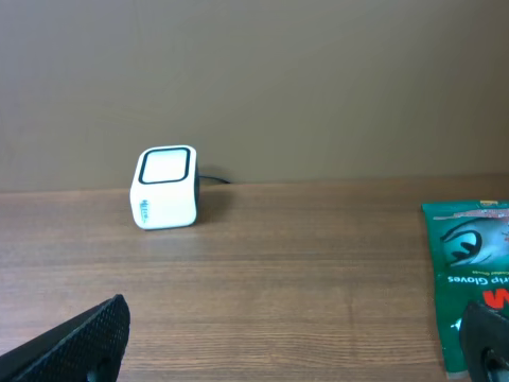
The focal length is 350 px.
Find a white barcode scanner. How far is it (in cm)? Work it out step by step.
Pixel: (164, 187)
Opposite edges: (131, 190), (199, 184)
Apparent span = sqrt((199 - 131)^2 + (190 - 184)^2) = 68 px
Physical span ≈ 9.4 cm
Distance = focal length * physical span / apparent span = 350 * 9.4 / 68 = 48.4 cm
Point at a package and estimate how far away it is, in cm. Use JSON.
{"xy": [502, 266], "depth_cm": 37.3}
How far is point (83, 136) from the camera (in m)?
0.599
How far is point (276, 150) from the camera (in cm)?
62.0
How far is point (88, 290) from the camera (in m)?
0.388
